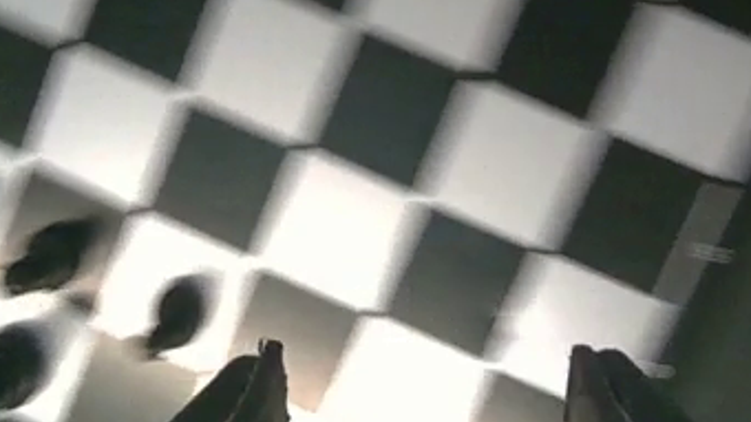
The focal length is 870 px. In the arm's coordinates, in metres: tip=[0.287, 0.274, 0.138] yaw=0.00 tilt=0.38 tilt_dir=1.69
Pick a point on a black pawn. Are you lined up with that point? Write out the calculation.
Black pawn: at (51, 259)
Where the gripper would land: (450, 200)
Offset right in the picture ≈ -0.097 m
Offset up in the picture ≈ -0.014 m
Picture right, in the arm's axes = (cos(yaw), sin(yaw)) = (cos(0.00), sin(0.00)) = (1.000, 0.000)
Picture up, in the arm's axes = (-sin(yaw), cos(yaw)) = (0.000, 1.000)
Move = offset right · picture right + offset up · picture up = -0.097 · (1.000, 0.000) + (-0.014) · (0.000, 1.000) = (-0.097, -0.014) m
Goal = tip + move = (0.287, 0.274) + (-0.097, -0.014) = (0.190, 0.260) m
Length of the move = √((-0.097)² + (-0.014)²) = 0.098 m
Lined up (within 0.02 m)? 0.098 ≥ 0.02, so no
